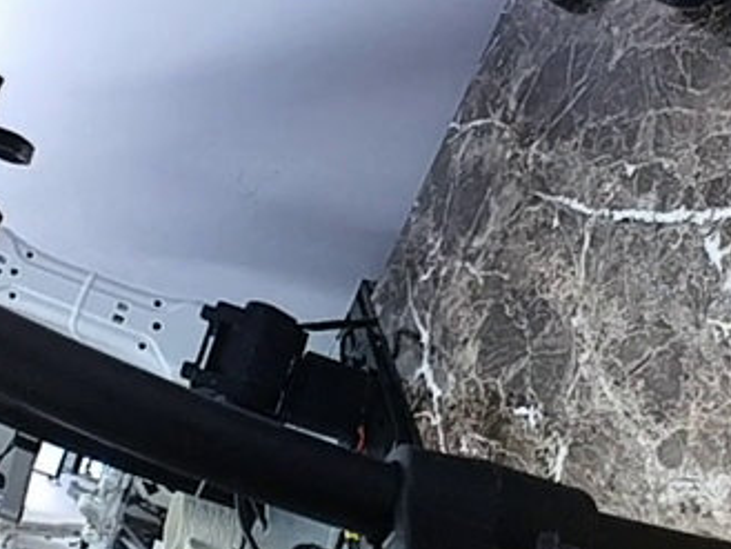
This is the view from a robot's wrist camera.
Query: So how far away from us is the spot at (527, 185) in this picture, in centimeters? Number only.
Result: 49.2
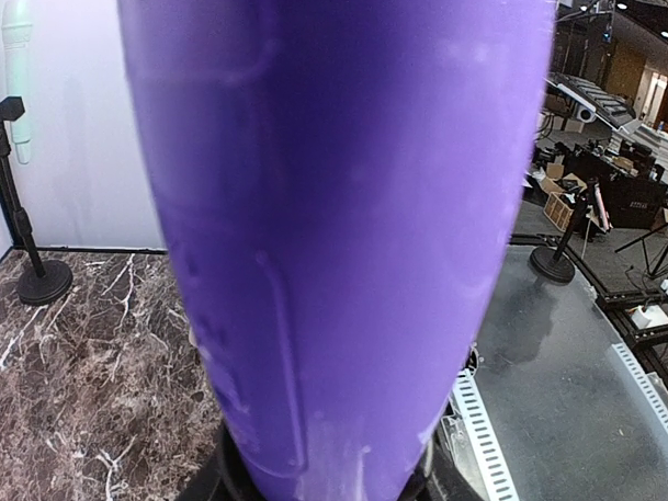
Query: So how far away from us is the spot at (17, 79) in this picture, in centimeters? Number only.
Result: 33.3
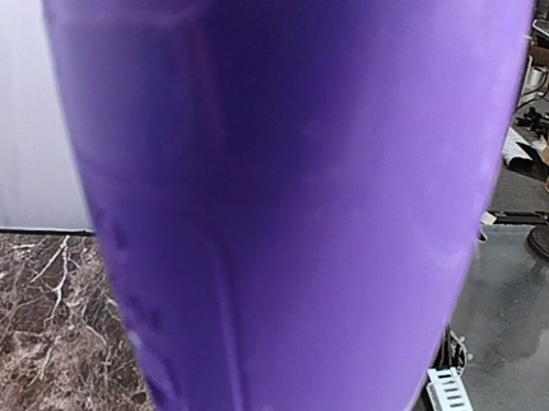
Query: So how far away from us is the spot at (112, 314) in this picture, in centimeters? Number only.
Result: 51.7
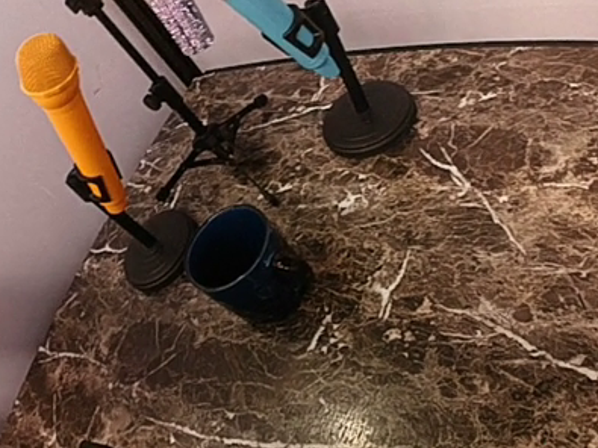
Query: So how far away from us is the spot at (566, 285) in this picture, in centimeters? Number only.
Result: 37.6
